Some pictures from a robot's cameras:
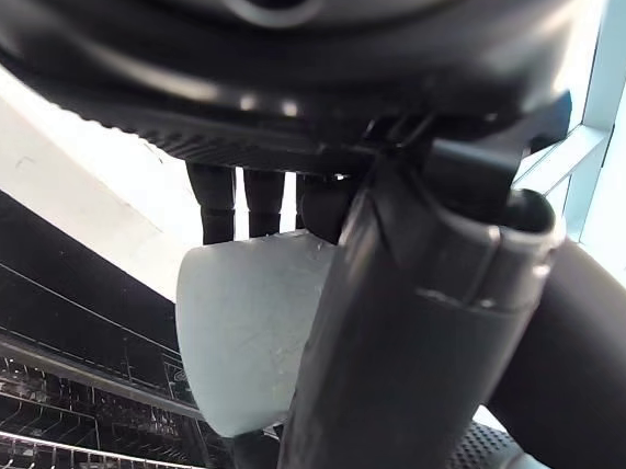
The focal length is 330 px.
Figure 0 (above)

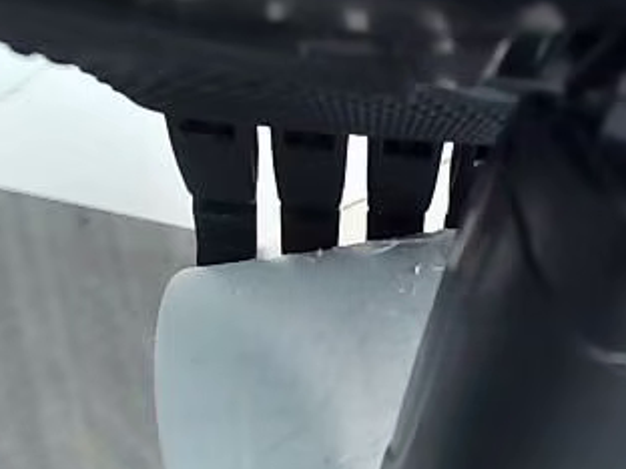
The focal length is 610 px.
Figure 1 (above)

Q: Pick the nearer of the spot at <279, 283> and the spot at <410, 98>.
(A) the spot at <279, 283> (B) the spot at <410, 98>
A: B
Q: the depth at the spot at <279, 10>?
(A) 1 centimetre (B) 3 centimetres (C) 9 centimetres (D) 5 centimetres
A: D
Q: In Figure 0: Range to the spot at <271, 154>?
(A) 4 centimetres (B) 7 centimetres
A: B
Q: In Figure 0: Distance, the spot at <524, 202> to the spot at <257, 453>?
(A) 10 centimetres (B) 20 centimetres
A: A
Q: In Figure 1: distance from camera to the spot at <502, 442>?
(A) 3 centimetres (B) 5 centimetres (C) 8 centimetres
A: B
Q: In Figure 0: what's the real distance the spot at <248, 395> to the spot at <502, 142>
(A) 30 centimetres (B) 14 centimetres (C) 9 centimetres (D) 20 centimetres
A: C
